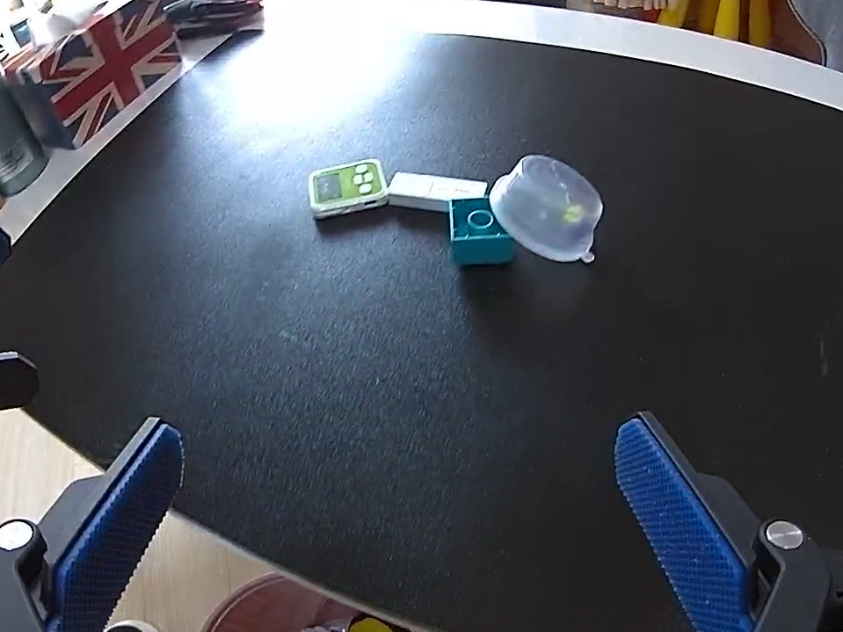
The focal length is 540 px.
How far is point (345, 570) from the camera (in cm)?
18.9
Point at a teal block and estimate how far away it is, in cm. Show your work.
Location: (476, 237)
Edge pixels: (450, 232), (503, 230)
Apparent size = sqrt((503 - 450)**2 + (232 - 230)**2) = 53 px
Actual size ~ 2.8 cm
Depth = focal length * actual size / apparent size = 540 * 2.8 / 53 = 28.5 cm
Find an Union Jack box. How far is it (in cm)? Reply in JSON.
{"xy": [95, 70], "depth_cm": 42.6}
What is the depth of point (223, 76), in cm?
47.6
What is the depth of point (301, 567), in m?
0.191
